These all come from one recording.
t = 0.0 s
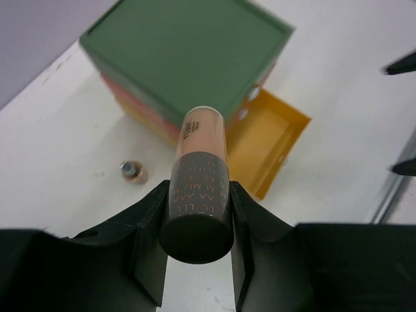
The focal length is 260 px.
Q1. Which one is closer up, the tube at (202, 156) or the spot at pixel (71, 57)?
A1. The tube at (202, 156) is nearer the lens.

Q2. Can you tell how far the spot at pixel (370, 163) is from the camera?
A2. It's 51.5 cm away.

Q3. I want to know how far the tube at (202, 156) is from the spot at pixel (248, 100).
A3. Just about 23.0 cm.

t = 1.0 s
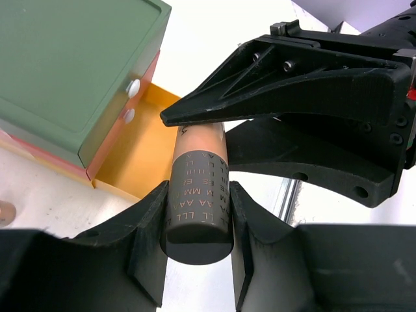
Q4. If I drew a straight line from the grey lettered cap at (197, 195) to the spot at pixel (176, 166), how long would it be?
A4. approx 2.6 cm

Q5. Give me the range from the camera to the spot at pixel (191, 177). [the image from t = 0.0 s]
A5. 11.4 cm or so.

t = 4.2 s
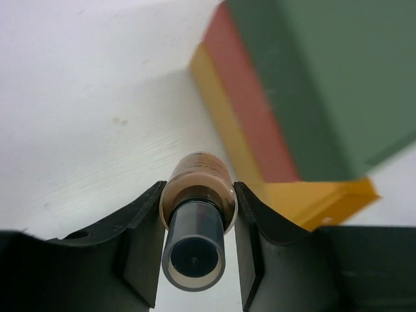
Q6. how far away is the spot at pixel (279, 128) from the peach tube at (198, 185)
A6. They're about 15.5 cm apart.

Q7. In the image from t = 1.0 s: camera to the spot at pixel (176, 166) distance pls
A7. Estimated at 12.6 cm.

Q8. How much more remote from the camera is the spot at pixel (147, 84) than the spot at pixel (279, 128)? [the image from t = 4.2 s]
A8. About 12.2 cm further away.

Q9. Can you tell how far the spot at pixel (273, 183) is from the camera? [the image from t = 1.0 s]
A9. About 50.6 cm.

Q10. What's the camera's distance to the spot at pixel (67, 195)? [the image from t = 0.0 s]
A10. Around 46.4 cm.

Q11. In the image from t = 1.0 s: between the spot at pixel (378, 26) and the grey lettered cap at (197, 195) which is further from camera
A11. The spot at pixel (378, 26) is the farther one.

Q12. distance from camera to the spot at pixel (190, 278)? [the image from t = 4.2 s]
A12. I'd estimate 8.8 cm.

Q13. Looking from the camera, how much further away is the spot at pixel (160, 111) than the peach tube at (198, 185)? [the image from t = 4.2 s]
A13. Around 25.5 cm, I think.

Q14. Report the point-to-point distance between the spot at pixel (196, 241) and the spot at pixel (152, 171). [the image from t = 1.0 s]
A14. I'd say 34.5 cm.

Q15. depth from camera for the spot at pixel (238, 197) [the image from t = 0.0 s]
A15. 11.4 cm from the camera.

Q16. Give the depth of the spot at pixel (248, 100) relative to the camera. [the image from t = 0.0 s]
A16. Close to 33.8 cm.

